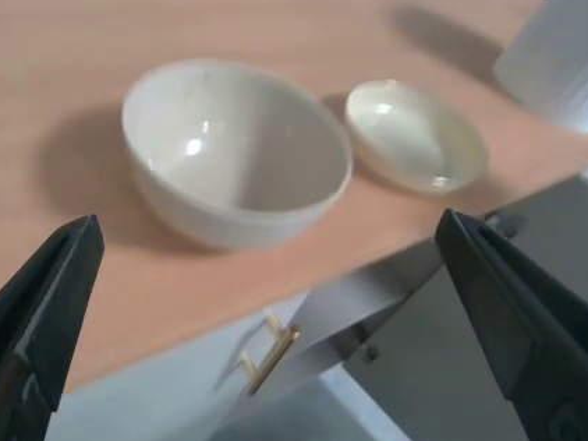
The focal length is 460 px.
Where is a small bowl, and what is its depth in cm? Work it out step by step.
Pixel: (421, 147)
Endpoints: (346, 109), (483, 171)
Apparent size = √((483 - 346)² + (171 - 109)²) = 150 px
True size ≈ 14.5 cm
Depth = focal length × true size / apparent size = 460 × 14.5 / 150 = 44.5 cm
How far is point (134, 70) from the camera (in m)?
0.425
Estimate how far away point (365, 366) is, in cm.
102.1
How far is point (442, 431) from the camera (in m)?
0.928
